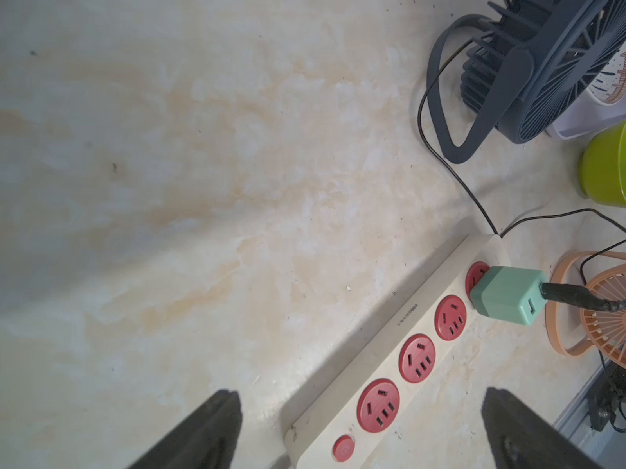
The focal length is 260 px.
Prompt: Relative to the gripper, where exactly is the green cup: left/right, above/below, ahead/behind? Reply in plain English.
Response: 31.6 cm right, 3.4 cm up and 26.0 cm forward in the hand's frame.

